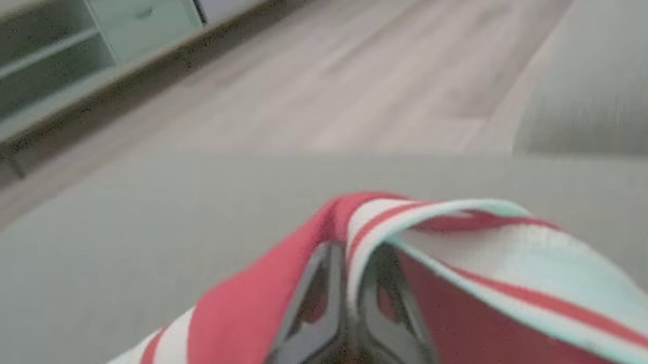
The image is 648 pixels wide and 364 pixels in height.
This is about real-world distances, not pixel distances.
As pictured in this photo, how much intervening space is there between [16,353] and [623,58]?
0.525m

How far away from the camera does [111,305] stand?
12.59 inches

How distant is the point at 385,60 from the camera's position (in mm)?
1771

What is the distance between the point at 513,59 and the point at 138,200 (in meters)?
1.268

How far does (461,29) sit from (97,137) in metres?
1.355

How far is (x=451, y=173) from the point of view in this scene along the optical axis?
0.341 metres

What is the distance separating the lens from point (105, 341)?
28.9cm

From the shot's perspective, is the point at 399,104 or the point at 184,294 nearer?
the point at 184,294

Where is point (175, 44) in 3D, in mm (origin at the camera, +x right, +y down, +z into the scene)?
(-614, -568, 2271)

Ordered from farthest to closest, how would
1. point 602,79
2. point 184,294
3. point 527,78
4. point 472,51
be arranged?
point 472,51
point 527,78
point 602,79
point 184,294

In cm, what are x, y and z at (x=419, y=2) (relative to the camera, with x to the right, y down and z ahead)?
(40.9, -76.2, 229.0)

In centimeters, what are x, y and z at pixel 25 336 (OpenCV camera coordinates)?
(-18.1, 9.4, 32.3)

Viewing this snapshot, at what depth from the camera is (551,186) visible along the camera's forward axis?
0.295 metres

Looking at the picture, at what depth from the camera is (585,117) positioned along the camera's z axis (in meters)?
0.458

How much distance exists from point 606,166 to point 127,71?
6.793ft

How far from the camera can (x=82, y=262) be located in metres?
0.386

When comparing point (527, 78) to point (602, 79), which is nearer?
point (602, 79)

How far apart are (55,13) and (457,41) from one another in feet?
4.767

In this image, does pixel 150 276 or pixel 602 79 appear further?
pixel 602 79

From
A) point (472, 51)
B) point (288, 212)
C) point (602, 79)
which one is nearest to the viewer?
point (288, 212)

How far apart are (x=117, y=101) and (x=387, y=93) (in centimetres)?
135.8

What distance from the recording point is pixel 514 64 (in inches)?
56.11

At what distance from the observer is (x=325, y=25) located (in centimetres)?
244.0
